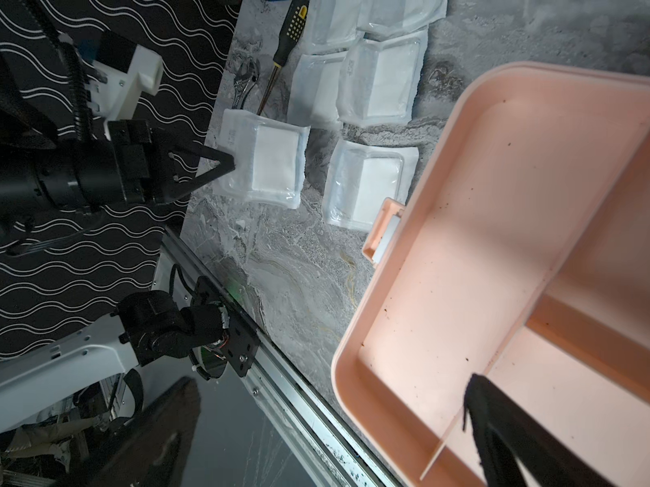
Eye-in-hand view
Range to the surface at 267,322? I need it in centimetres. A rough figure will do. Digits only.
42
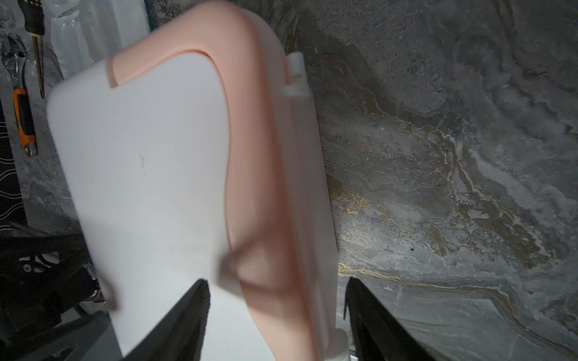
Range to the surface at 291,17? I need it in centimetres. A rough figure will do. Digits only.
21
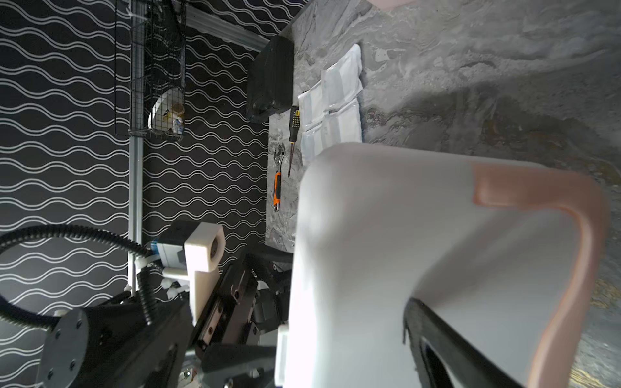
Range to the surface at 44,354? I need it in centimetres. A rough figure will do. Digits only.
18
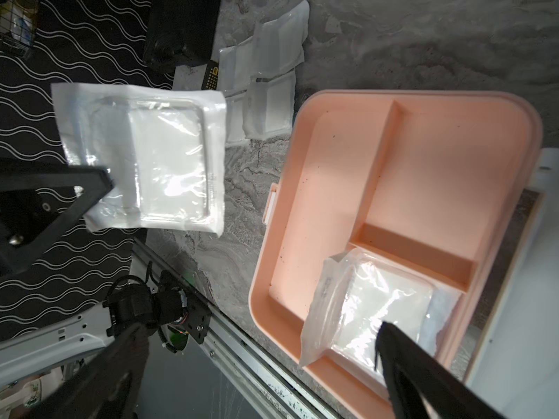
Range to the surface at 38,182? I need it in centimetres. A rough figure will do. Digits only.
15
